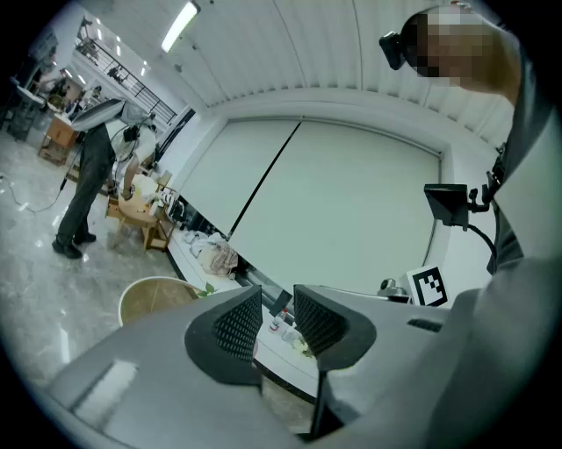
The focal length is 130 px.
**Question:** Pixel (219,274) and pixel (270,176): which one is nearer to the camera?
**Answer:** pixel (219,274)

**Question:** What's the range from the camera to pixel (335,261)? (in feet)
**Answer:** approximately 3.2ft

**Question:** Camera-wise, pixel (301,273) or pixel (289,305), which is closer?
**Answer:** pixel (301,273)

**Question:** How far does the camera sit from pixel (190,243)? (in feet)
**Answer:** approximately 4.8ft

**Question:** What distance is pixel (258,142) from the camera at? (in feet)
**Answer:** approximately 5.7ft

